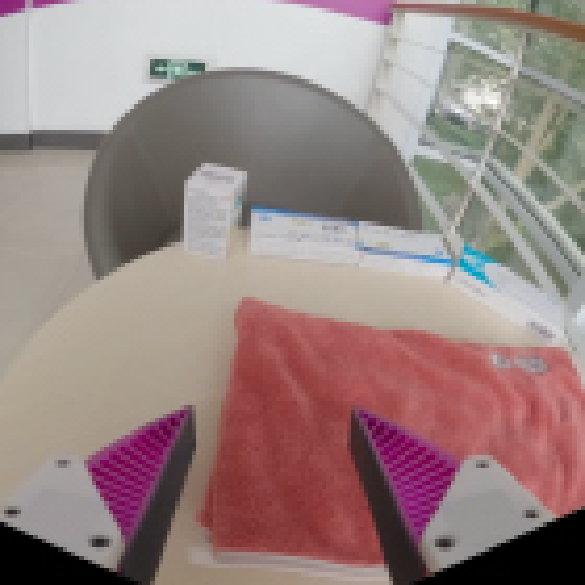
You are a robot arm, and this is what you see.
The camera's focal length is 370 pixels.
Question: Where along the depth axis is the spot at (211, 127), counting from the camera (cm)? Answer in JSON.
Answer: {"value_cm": 83.6}

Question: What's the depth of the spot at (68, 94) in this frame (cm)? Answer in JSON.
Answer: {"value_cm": 173.9}

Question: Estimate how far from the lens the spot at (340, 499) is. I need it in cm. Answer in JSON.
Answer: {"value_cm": 16.8}

